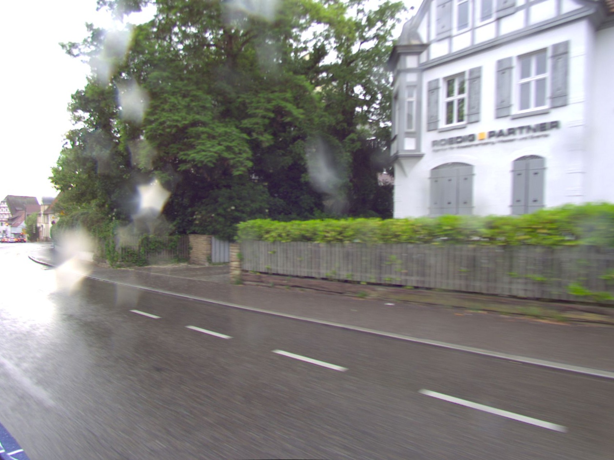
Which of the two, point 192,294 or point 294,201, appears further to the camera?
point 294,201

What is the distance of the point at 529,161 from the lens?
1324 centimetres

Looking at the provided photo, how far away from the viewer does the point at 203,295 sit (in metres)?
15.9

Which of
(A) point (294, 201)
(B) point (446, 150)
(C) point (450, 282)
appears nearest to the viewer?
(C) point (450, 282)

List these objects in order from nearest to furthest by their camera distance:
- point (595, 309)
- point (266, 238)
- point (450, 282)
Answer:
point (595, 309) → point (450, 282) → point (266, 238)

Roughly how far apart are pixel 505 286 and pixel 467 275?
601 mm

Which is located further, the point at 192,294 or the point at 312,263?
the point at 192,294

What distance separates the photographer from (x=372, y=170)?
25482 millimetres

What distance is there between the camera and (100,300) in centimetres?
1693

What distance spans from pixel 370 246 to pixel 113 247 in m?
11.9

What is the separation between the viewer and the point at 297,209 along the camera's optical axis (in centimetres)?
1975

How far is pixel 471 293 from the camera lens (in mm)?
6844

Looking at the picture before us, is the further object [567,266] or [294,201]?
[294,201]

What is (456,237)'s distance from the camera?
24.0ft

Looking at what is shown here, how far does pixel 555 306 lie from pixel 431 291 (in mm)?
1860

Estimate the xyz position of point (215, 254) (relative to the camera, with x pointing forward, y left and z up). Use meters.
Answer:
(15.93, 3.88, -1.00)

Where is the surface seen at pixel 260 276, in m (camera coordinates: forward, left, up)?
(9.85, 1.21, -1.18)

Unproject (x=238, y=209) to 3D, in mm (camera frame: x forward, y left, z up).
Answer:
(15635, 2834, 829)

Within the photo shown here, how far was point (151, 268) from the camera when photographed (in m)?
15.2

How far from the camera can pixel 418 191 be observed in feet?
53.7

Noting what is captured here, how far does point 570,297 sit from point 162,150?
1226 cm

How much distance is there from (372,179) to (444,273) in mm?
16318

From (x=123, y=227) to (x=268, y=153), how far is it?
27.0 ft
